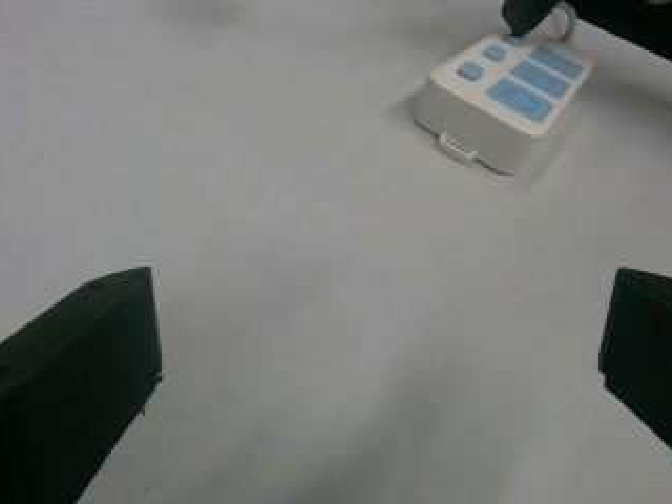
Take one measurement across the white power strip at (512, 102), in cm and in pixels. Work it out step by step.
Actual size ≈ 7.2 cm
Edge pixels: (445, 61), (554, 128)
Apparent size = √((554 − 445)² + (128 − 61)²) = 128 px
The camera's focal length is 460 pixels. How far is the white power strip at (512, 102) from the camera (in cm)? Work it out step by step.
Depth = focal length × actual size / apparent size = 460 × 7.2 / 128 = 25.9 cm
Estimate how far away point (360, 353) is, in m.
0.16
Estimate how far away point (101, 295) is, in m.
0.07
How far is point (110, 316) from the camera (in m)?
0.07
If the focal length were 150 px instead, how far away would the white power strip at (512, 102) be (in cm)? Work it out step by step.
Depth = focal length × actual size / apparent size = 150 × 7.2 / 128 = 8.4 cm
